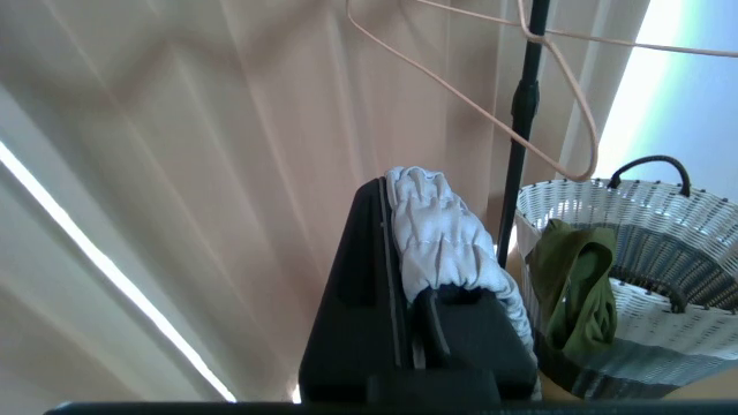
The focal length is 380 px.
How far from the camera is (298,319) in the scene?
768mm

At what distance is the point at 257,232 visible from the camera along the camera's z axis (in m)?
0.580

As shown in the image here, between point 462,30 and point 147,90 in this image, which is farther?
point 462,30

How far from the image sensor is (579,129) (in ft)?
3.740

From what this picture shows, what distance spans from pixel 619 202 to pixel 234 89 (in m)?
0.870

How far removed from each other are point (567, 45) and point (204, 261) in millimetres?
919

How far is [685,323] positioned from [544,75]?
23.12 inches

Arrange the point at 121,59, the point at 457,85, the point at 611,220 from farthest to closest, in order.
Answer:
1. the point at 611,220
2. the point at 457,85
3. the point at 121,59

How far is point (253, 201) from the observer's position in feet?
1.779

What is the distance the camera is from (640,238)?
2.962ft

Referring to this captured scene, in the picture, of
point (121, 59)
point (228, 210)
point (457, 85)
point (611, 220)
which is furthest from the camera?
point (611, 220)

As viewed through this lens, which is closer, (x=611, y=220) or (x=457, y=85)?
(x=457, y=85)

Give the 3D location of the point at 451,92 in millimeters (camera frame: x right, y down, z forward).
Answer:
(164, -214, 701)

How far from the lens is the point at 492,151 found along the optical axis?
0.896 m

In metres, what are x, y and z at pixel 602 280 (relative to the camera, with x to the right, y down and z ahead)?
(0.397, 0.123, 0.616)

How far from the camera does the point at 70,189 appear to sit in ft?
1.275

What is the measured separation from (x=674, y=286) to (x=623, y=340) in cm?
29.6

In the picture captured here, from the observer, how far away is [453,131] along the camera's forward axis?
0.767 m

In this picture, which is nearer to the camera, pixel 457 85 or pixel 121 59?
pixel 121 59

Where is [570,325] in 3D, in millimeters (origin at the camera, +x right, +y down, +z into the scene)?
(364, 210, 654)

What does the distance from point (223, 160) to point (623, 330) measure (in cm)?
76.1

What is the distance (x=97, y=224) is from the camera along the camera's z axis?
16.59 inches

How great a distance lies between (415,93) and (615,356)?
2.182 feet
